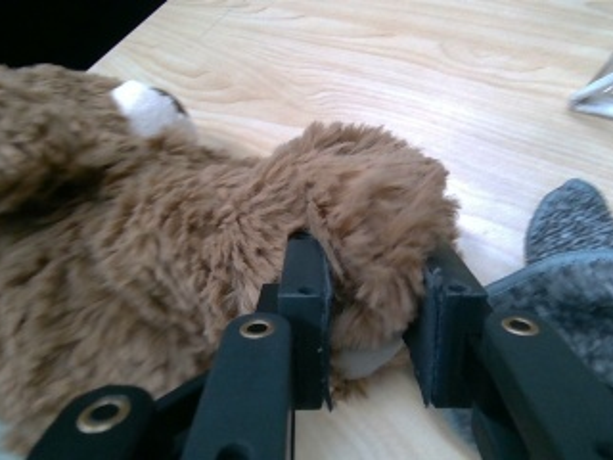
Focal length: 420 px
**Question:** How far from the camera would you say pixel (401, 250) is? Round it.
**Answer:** approx. 9 cm

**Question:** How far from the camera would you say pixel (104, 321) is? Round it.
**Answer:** approx. 17 cm

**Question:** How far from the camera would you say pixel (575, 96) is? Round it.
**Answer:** approx. 22 cm

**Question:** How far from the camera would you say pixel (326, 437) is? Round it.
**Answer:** approx. 18 cm

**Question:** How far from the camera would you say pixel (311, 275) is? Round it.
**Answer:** approx. 8 cm

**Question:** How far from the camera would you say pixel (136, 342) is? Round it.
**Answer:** approx. 17 cm

